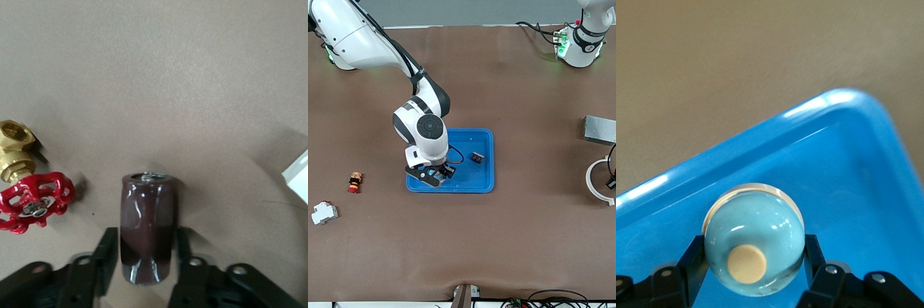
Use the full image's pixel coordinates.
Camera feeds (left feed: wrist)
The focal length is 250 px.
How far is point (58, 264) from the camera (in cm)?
19.5
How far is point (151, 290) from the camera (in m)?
0.173
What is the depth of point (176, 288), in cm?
9.1
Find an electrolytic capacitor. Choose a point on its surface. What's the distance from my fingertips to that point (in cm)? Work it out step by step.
Where the fingertips would meet: at (145, 250), depth: about 16.4 cm
Electrolytic capacitor: at (148, 225), depth: about 13.7 cm
Forward = object depth - fingertip depth = 13.7 - 16.4 = -2.7 cm
Right of the fingertips: about 0.3 cm
Down from the fingertips: about -2.4 cm
Total distance = sqrt(forward^2 + right^2 + down^2) = sqrt((-2.7)^2 + 0.3^2 + (-2.4)^2) = 3.6 cm
